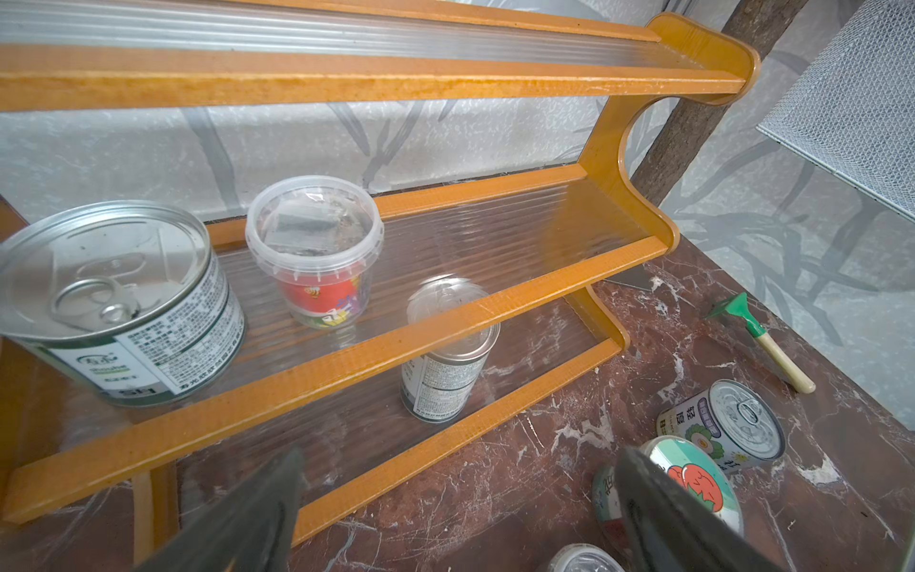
Relative to the hand, does the silver tin at (x=124, y=302) fall on the left or right? Use a full sentence.
Answer: The side of the gripper that the silver tin at (x=124, y=302) is on is the left.
How far to the side of the end effector does the taller tin at (x=446, y=357) lie? Use a full sentence.
Answer: To line the gripper up with the taller tin at (x=446, y=357), it needs to move 7 mm to the left.
Give the up/down error between the gripper's forward axis and the silver tin at (x=124, y=302), measured in the wrist camera view. Use a full sentence.
Answer: Relative to where the jaws point in the wrist view, the silver tin at (x=124, y=302) is 23 mm up.
Along the viewing direction, how far away is the taller tin at (x=446, y=357)? Use a full sentence.
Answer: The estimated depth of the taller tin at (x=446, y=357) from the camera is 230 mm.
From the fingertips, how far forward (along the gripper axis) is the silver tin at (x=124, y=302)? Use a full sentence.
Answer: The gripper's remaining advance to be level with the silver tin at (x=124, y=302) is 51 mm.
